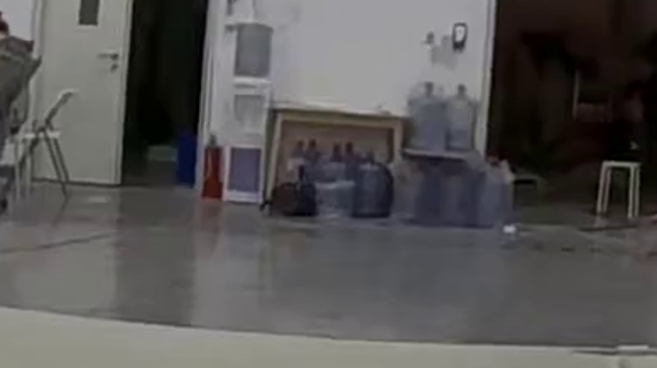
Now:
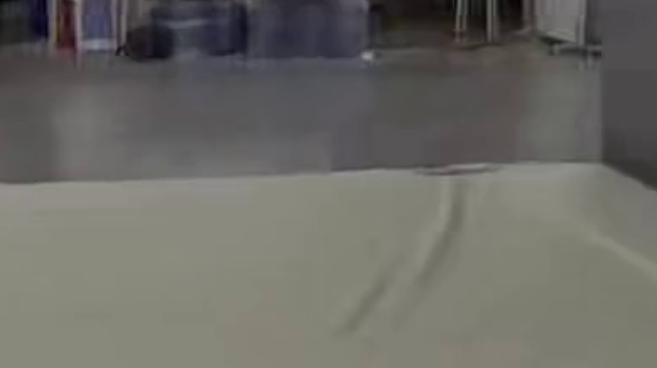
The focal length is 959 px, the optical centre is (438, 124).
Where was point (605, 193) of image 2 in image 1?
out of view
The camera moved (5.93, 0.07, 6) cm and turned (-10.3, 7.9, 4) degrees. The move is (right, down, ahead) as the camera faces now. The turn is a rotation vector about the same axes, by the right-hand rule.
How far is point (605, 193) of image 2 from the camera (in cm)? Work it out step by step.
In image 1: out of view, so can't triangulate
Estimated depth ≈ 132.6 cm
